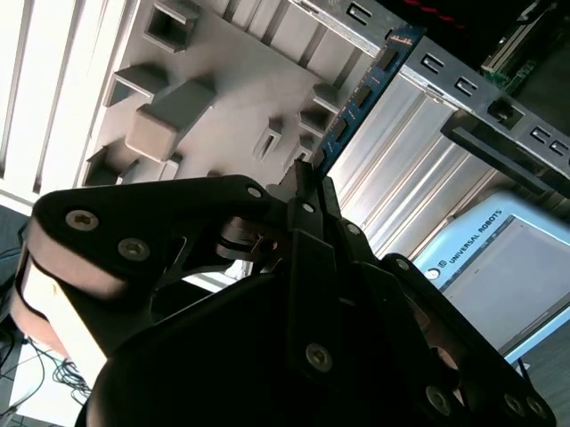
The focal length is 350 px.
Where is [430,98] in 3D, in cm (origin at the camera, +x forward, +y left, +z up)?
(34.4, -14.4, 11.0)

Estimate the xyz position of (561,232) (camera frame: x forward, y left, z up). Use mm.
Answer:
(387, -308, -24)

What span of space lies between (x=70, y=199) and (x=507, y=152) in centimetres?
23.8

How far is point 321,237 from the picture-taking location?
0.368 feet

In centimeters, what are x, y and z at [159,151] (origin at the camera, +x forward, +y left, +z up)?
(22.5, 7.9, 3.8)

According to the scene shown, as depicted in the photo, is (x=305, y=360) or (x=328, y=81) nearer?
(x=305, y=360)

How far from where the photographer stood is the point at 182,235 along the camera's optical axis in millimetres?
96

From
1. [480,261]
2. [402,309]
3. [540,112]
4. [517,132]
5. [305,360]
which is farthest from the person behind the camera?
[480,261]

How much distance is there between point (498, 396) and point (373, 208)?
33.2 centimetres

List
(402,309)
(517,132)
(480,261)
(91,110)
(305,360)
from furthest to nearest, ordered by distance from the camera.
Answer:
(480,261) > (91,110) > (517,132) > (402,309) > (305,360)

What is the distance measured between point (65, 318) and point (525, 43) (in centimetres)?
38.6

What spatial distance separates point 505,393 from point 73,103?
40.7cm

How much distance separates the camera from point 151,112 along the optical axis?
0.218 metres

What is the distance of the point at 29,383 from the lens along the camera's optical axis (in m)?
1.693

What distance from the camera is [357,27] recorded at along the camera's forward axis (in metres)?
0.166

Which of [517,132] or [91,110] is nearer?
[517,132]

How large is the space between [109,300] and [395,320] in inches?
2.54

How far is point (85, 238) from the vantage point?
72mm

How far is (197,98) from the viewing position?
308 millimetres

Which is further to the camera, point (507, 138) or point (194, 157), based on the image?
point (194, 157)

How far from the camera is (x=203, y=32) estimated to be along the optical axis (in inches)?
12.37

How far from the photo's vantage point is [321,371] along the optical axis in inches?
2.50

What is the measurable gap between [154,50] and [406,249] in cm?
35.3
